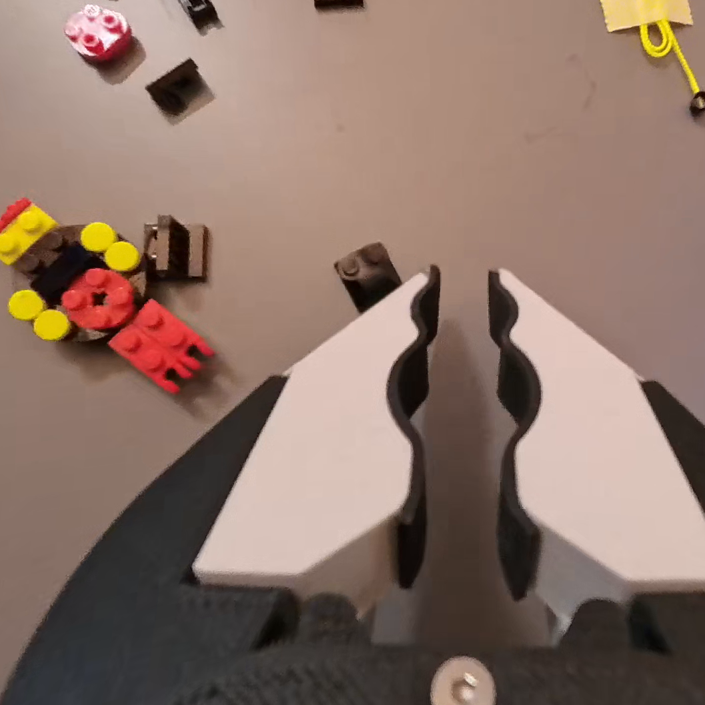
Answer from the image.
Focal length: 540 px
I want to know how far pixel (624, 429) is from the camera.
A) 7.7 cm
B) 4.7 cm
A) 7.7 cm

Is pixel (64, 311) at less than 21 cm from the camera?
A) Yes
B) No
A) Yes

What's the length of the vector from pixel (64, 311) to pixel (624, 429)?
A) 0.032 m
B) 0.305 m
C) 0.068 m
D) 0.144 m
D) 0.144 m

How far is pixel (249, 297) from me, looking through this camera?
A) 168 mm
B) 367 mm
A) 168 mm

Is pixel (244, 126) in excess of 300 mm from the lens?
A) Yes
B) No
B) No

